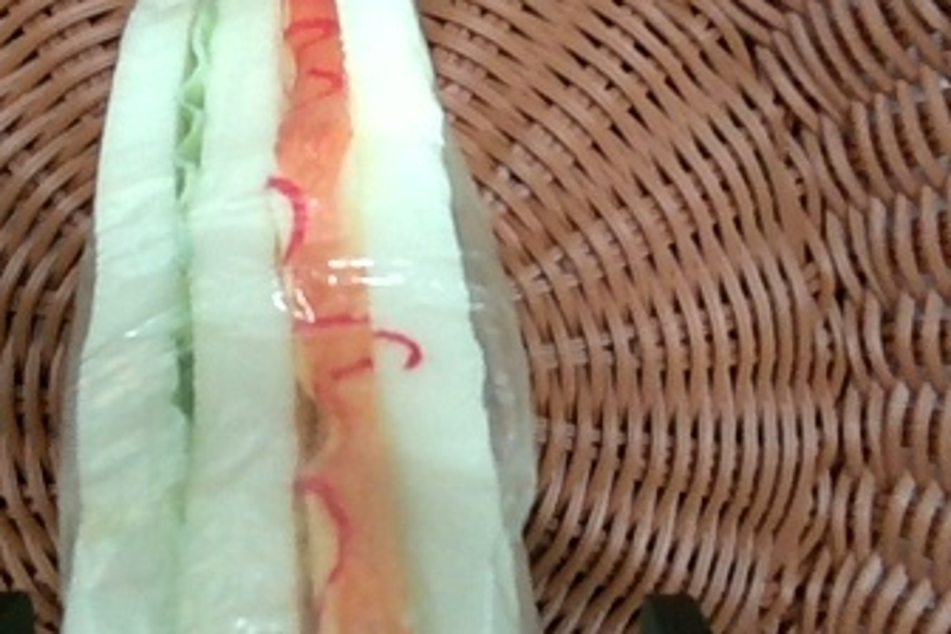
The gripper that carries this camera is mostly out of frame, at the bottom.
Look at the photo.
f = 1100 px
The axial distance from the jaws to the basket at (873, 284) is 0.053 metres.
To bring the fingertips to the sandwich at (292, 482), the gripper must move 0.002 metres to the left, 0.037 metres up and 0.040 metres back.
Pointing the fingers straight at the basket at (873, 284) calls for a shift of 0.098 metres to the right and 0.041 metres up.
